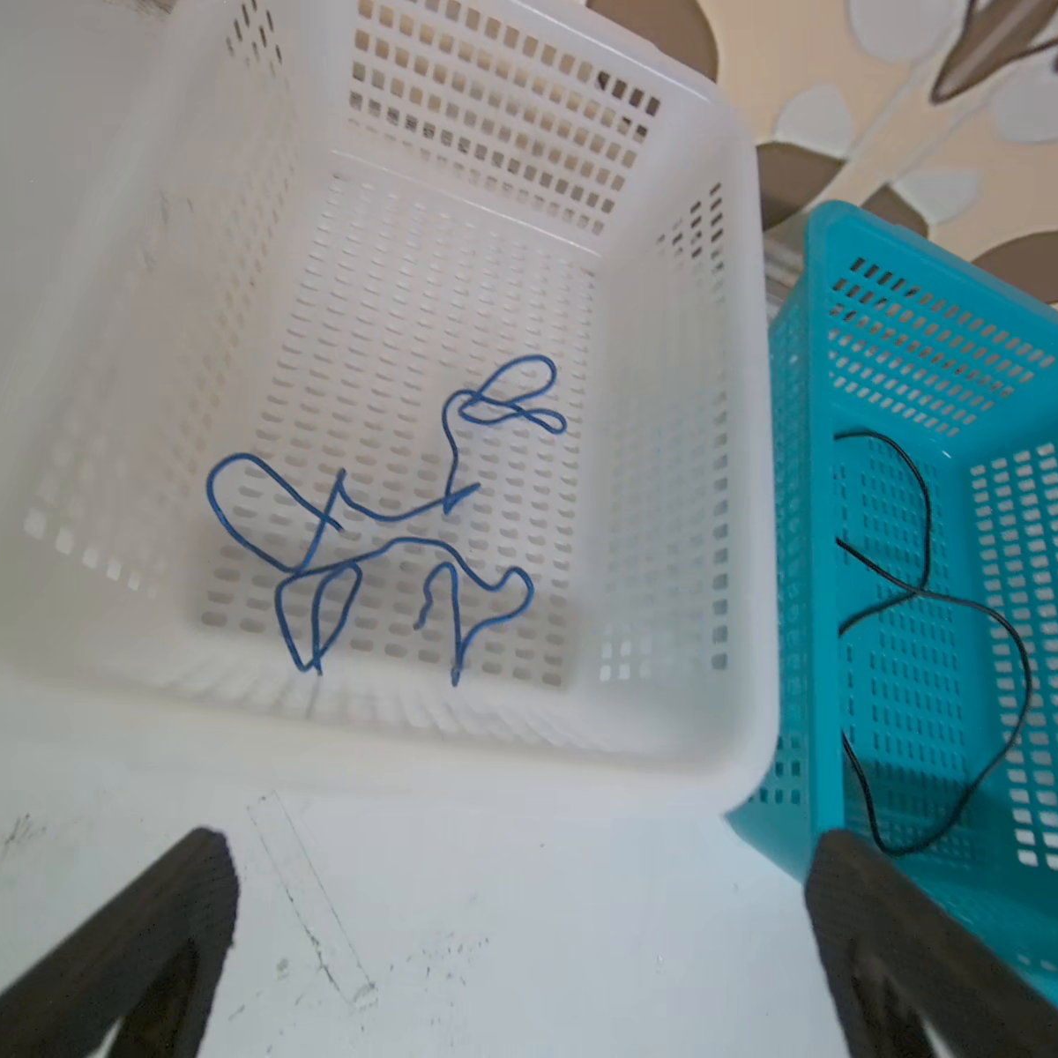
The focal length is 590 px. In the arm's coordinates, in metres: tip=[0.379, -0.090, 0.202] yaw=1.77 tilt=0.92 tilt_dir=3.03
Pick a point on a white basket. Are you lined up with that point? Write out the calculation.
White basket: at (405, 192)
Spot straight below the gripper: (366, 813)
Offset right in the image ≈ -0.009 m (as if seen from straight overhead; perspective puts the point's pixel right of the landing spot)
Offset up in the image ≈ 0.328 m
Image right, in the arm's axes = (cos(yaw), sin(yaw)) = (cos(1.77), sin(1.77)) = (-0.198, 0.980)
Image up, in the arm's axes = (-sin(yaw), cos(yaw)) = (-0.980, -0.198)
Move = offset right × image right + offset up × image up = -0.009 × (-0.198, 0.980) + 0.328 × (-0.980, -0.198) = (-0.320, -0.074) m
Goal = tip + move = (0.379, -0.090) + (-0.320, -0.074) = (0.059, -0.164) m
Distance to move = √((-0.320)² + (-0.074)²) = 0.328 m
Lined up (within 0.02 m)? 0.328 ≥ 0.02, so no
